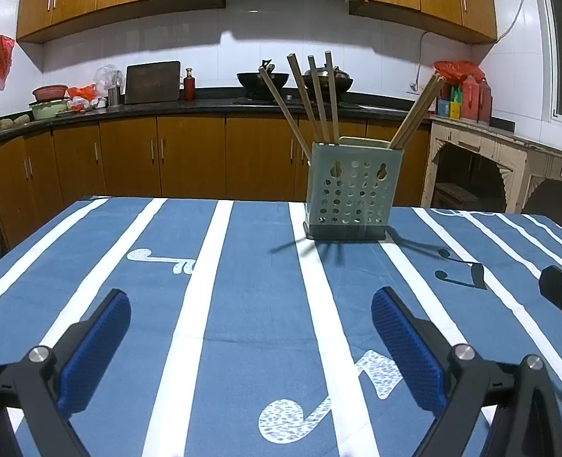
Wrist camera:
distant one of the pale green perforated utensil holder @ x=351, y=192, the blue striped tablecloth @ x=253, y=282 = The pale green perforated utensil holder.
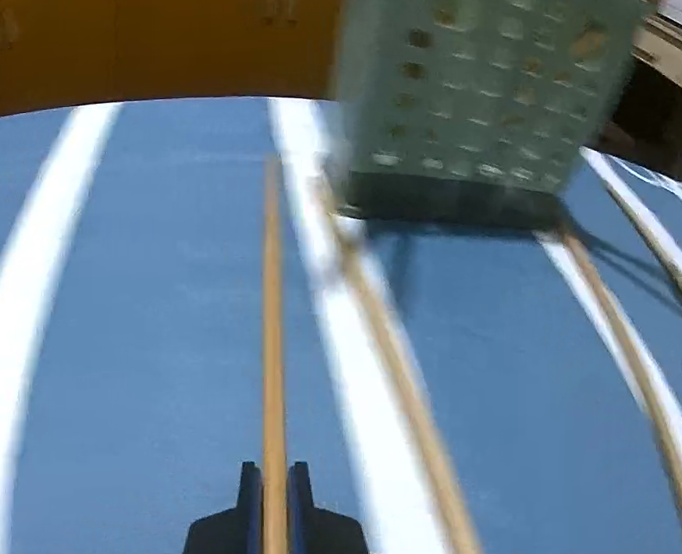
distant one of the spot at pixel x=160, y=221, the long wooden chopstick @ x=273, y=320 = The spot at pixel x=160, y=221.
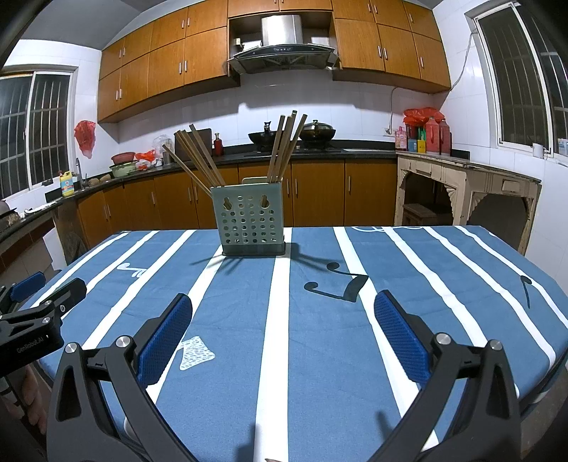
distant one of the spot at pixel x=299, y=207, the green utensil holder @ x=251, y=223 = The spot at pixel x=299, y=207.
